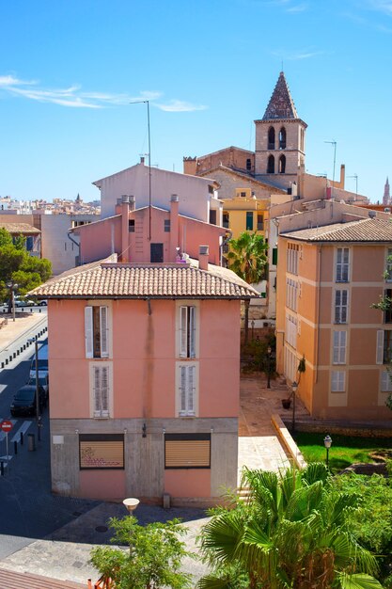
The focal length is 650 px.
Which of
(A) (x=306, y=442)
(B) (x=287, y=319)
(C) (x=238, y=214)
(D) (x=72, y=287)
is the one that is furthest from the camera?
(C) (x=238, y=214)

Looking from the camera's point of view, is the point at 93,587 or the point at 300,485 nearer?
the point at 300,485

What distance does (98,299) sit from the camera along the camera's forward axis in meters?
20.8

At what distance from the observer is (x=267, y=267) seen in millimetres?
49250

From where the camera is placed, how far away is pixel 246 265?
46.2m

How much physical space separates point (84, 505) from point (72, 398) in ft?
11.4

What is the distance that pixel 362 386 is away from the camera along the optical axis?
31.1 metres

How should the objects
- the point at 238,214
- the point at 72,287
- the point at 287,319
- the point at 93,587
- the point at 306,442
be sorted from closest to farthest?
the point at 93,587
the point at 72,287
the point at 306,442
the point at 287,319
the point at 238,214

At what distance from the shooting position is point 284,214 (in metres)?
42.5

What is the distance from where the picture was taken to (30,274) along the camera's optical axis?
196 ft

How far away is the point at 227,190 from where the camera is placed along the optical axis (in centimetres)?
7188

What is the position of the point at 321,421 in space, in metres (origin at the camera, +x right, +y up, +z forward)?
(5.89, -6.00, 30.62)

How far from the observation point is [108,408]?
2133 cm

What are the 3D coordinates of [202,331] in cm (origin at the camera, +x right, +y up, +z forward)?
(21, -121, 2123)

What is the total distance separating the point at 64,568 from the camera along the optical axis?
1738 cm

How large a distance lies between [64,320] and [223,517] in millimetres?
11565

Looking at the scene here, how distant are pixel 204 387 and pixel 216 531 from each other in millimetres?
10668

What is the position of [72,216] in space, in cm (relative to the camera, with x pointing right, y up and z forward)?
(-1490, 938, 7869)

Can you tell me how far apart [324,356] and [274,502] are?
2058cm

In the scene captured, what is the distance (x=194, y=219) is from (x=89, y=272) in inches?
348

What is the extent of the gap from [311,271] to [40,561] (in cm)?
1849

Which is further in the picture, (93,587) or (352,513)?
(93,587)

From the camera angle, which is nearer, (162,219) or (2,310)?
(162,219)
